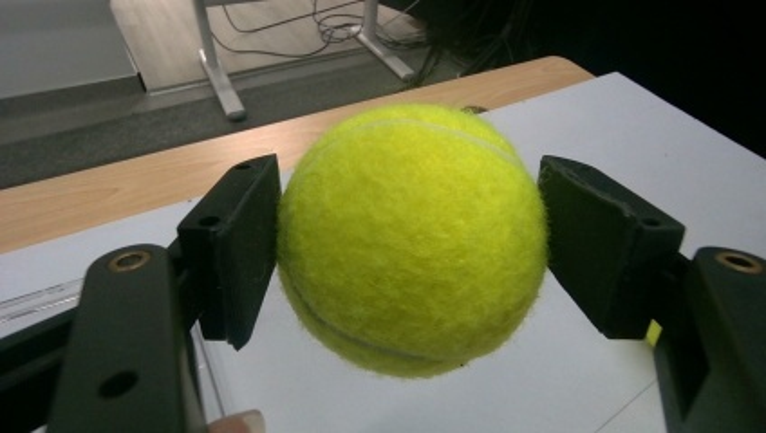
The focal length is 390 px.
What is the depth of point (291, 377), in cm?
24.5
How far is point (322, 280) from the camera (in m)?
0.092
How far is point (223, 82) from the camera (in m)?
1.577
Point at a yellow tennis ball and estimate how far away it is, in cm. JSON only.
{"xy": [411, 239], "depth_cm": 8.4}
